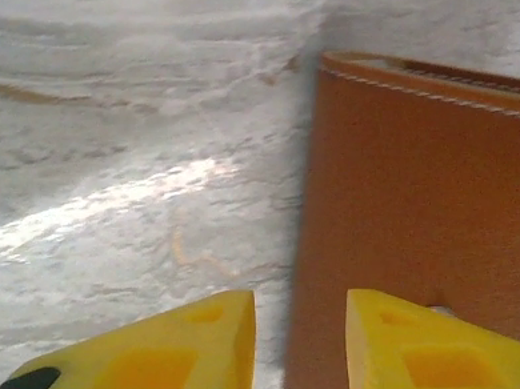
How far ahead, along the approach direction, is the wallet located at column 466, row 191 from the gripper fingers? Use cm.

2.5 cm or so.

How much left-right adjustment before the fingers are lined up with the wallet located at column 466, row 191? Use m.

From here, 0.035 m to the right.

